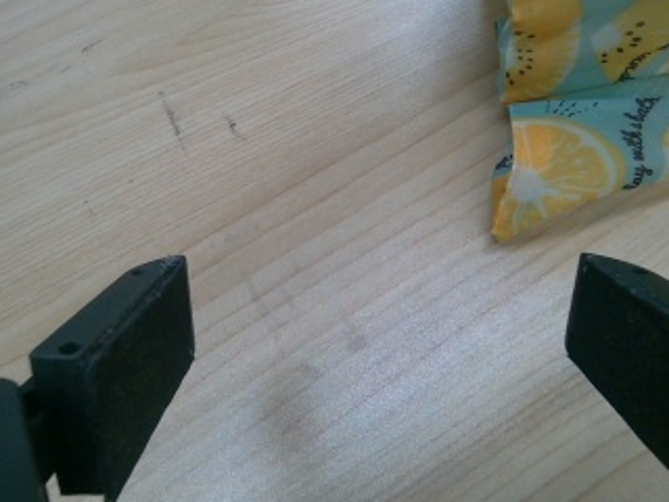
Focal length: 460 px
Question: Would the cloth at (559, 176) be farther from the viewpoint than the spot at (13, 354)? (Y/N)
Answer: N.

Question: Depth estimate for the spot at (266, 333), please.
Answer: 14.0 cm.

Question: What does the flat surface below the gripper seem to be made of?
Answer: Light wood, or a wood-look material

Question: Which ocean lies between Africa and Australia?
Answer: The Indian Ocean lies between Africa and Australia.

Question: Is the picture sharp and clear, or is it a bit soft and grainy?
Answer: The picture is a bit soft and grainy.

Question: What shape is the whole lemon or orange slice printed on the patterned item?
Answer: Round, like a circle

